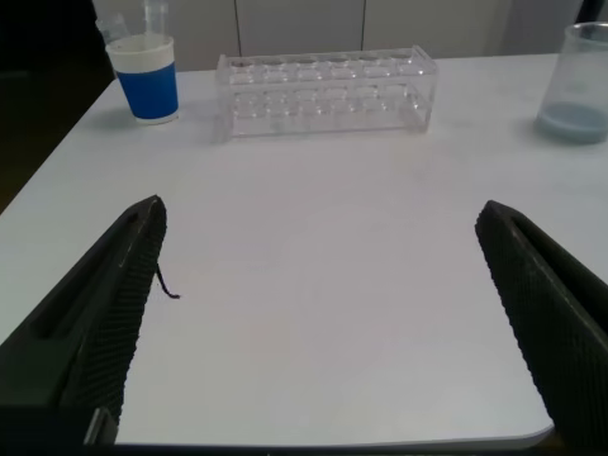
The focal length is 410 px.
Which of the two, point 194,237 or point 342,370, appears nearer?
point 342,370

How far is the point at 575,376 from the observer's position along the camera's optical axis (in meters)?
0.080

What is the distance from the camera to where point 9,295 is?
0.966ft

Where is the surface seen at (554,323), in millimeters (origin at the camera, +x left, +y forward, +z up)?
(-51, 86, -20)

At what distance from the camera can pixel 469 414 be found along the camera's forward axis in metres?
0.229

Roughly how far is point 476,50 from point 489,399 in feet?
3.605

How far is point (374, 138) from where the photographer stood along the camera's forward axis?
0.470 m

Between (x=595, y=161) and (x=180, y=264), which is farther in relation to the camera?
(x=595, y=161)

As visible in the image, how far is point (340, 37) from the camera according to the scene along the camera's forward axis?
1.316 m

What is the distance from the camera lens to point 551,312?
8.7cm

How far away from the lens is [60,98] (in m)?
2.447

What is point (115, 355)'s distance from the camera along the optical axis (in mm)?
80

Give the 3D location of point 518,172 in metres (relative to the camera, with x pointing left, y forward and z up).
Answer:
(-0.211, 0.413, 0.054)

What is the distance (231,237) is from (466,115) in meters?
0.341

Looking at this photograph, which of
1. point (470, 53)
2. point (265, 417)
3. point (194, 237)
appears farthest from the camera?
point (470, 53)

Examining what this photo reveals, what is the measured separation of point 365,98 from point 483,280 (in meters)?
0.254

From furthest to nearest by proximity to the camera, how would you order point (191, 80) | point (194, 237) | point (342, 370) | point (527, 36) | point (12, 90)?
point (12, 90), point (527, 36), point (191, 80), point (194, 237), point (342, 370)

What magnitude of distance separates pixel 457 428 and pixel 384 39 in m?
1.272

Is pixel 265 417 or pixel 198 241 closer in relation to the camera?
pixel 265 417

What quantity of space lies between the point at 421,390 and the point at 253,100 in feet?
1.134

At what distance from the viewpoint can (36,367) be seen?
0.209ft

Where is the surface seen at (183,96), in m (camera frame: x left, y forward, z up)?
(0.172, 0.571, 0.186)

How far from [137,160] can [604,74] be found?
478 millimetres
